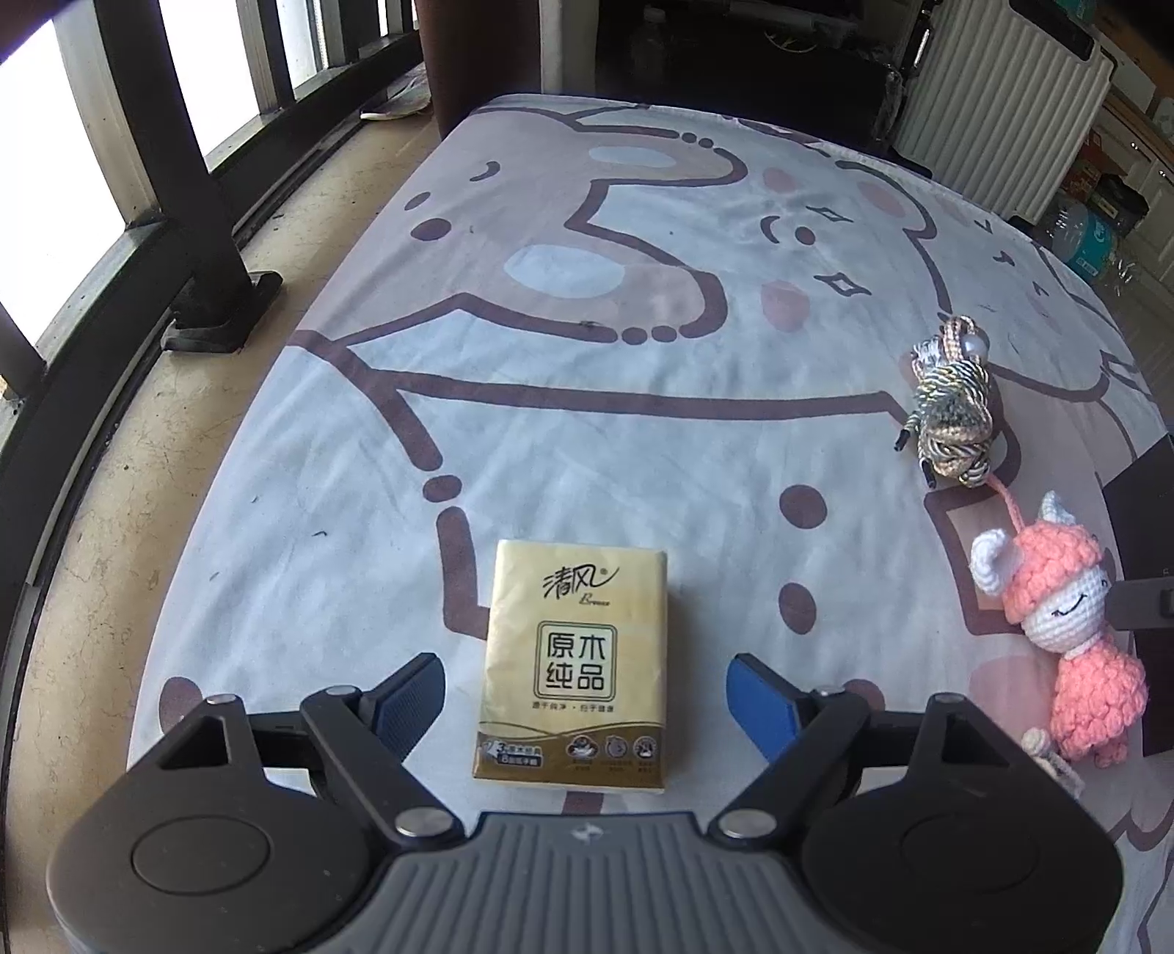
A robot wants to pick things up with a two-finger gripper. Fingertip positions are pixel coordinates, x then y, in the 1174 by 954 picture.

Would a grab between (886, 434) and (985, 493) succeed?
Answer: Yes

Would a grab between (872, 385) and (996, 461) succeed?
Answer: Yes

